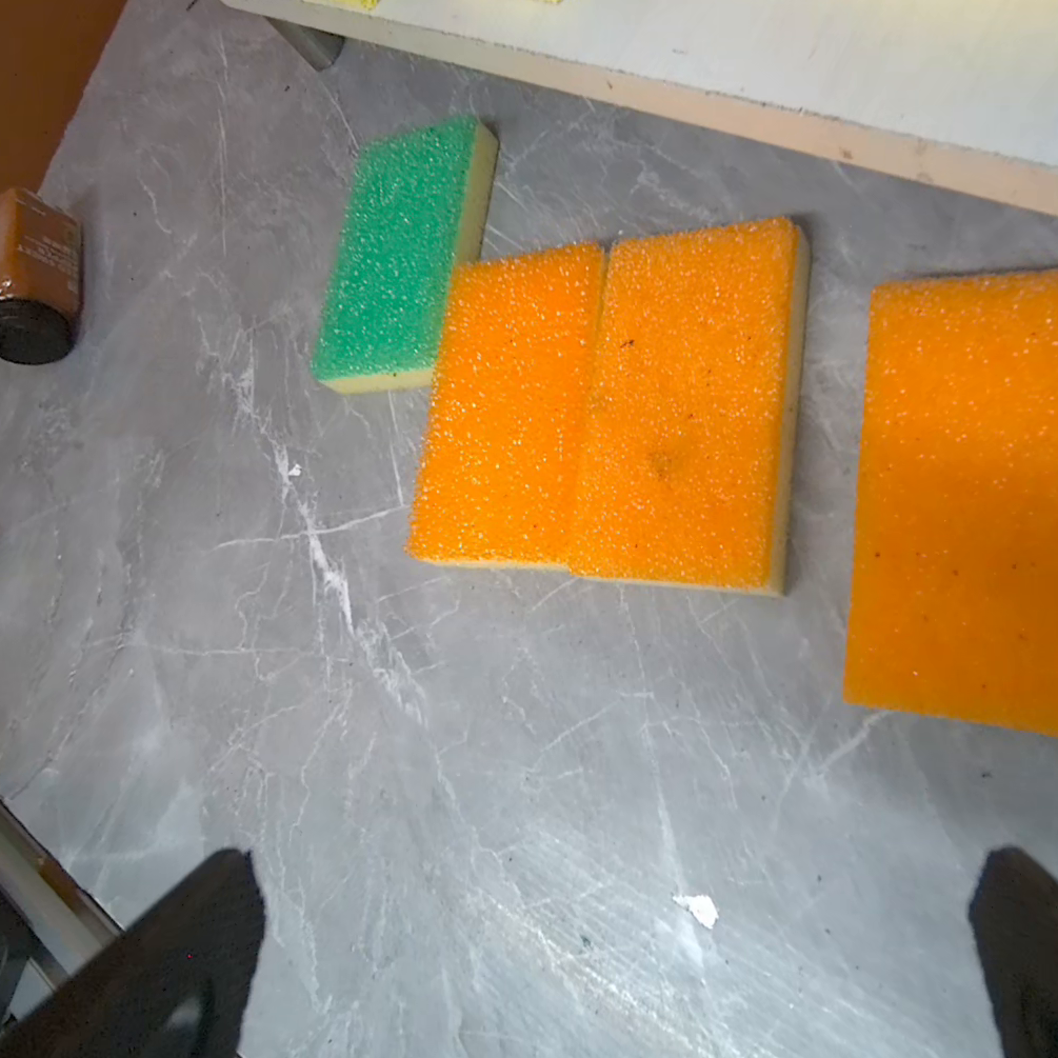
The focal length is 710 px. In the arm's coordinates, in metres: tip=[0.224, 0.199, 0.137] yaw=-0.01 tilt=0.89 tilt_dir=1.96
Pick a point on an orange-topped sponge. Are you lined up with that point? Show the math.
Orange-topped sponge: pixel (997, 630)
Spot straight below the gripper: (813, 808)
Offset right in the image: about 0.054 m
Offset up in the image: about 0.042 m
Image right, in the arm's axes = (cos(yaw), sin(yaw)) = (cos(-0.01), sin(-0.01)) = (1.000, -0.010)
Image up, in the arm's axes = (-sin(yaw), cos(yaw)) = (0.010, 1.000)
Move = offset right * image right + offset up * image up = 0.054 * (1.000, -0.010) + 0.042 * (0.010, 1.000) = (0.054, 0.041) m
Goal = tip + move = (0.224, 0.199) + (0.054, 0.041) = (0.278, 0.240) m
Length of the move = sqrt(0.054^2 + 0.041^2) = 0.068 m
Lined up (within 0.02 m)? 0.068 >= 0.02, so no
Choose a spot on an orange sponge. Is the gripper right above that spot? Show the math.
Orange sponge: pixel (498, 467)
Spot straight below the gripper: (813, 808)
Offset right in the image: about -0.099 m
Offset up in the image: about 0.105 m
Image right, in the arm's axes = (cos(yaw), sin(yaw)) = (cos(-0.01), sin(-0.01)) = (1.000, -0.010)
Image up, in the arm's axes = (-sin(yaw), cos(yaw)) = (0.010, 1.000)
Move = offset right * image right + offset up * image up = -0.099 * (1.000, -0.010) + 0.105 * (0.010, 1.000) = (-0.098, 0.106) m
Goal = tip + move = (0.224, 0.199) + (-0.098, 0.106) = (0.126, 0.305) m
Length of the move = sqrt((-0.098)^2 + 0.106^2) = 0.144 m
Lined up (within 0.02 m)? 0.144 >= 0.02, so no
